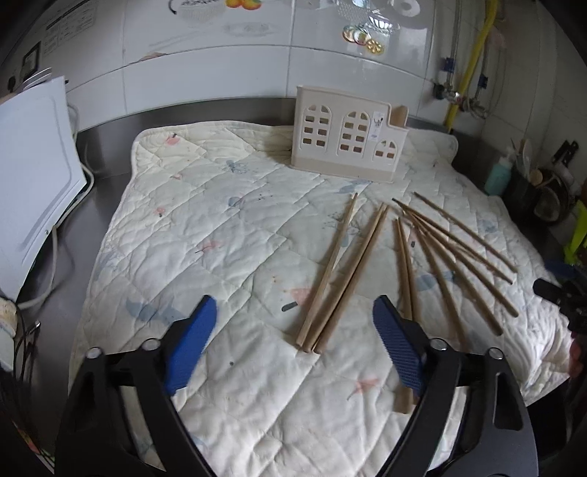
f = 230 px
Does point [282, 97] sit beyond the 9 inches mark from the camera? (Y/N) Y
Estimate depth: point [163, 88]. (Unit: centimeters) 30.3 centimeters
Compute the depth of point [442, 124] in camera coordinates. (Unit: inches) 18.6 inches
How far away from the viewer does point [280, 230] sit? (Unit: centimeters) 25.6 centimeters
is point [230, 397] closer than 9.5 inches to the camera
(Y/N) Y
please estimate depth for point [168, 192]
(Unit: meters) 0.298 meters
